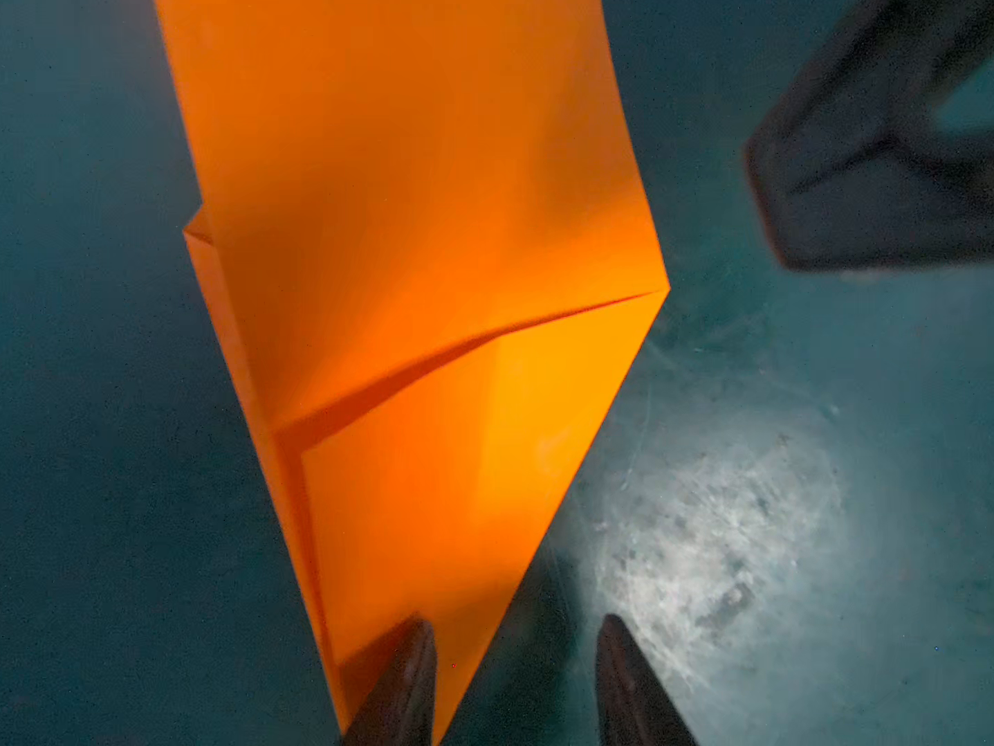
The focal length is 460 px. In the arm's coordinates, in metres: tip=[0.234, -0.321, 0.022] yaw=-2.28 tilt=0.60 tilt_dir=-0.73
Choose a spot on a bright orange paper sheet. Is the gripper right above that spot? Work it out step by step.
Bright orange paper sheet: at (422, 234)
Where the gripper would land: (510, 605)
Gap right in the picture ≈ -0.020 m
Gap up in the picture ≈ 0.080 m
Picture right, in the arm's axes = (cos(yaw), sin(yaw)) = (cos(-2.28), sin(-2.28)) = (-0.651, -0.759)
Picture up, in the arm's axes = (-sin(yaw), cos(yaw)) = (0.759, -0.651)
Move = gap right * picture right + gap up * picture up = -0.020 * (-0.651, -0.759) + 0.080 * (0.759, -0.651) = (0.074, -0.037) m
Goal = tip + move = (0.234, -0.321) + (0.074, -0.037) = (0.308, -0.358) m
Distance to move = sqrt(0.074^2 + (-0.037)^2) = 0.083 m
Lined up (within 0.02 m)? 0.083 >= 0.02, so no
